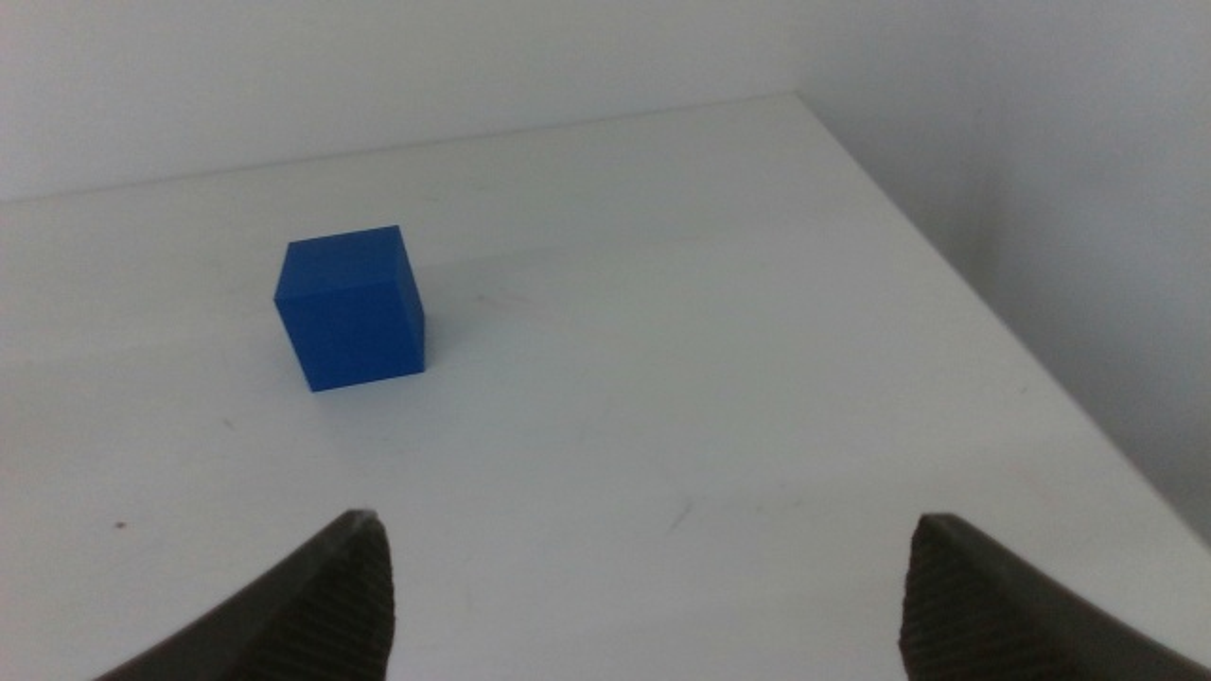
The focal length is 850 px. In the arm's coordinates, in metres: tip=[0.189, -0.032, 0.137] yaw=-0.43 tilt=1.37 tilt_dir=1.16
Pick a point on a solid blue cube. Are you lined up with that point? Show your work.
Solid blue cube: pixel (347, 299)
Going straight down, the gripper lands: below the picture
Error right in the picture ≈ -0.123 m
Error up in the picture ≈ 0.231 m
Picture right, in the arm's axes = (cos(yaw), sin(yaw)) = (cos(-0.43), sin(-0.43)) = (0.909, -0.417)
Picture up, in the arm's axes = (-sin(yaw), cos(yaw)) = (0.417, 0.909)
Move = error right × picture right + error up × picture up = -0.123 × (0.909, -0.417) + 0.231 × (0.417, 0.909) = (-0.015, 0.261) m
Goal = tip + move = (0.189, -0.032) + (-0.015, 0.261) = (0.174, 0.229) m
Distance to move = √((-0.015)² + 0.261²) = 0.261 m
Lined up (within 0.02 m)? 0.261 ≥ 0.02, so no
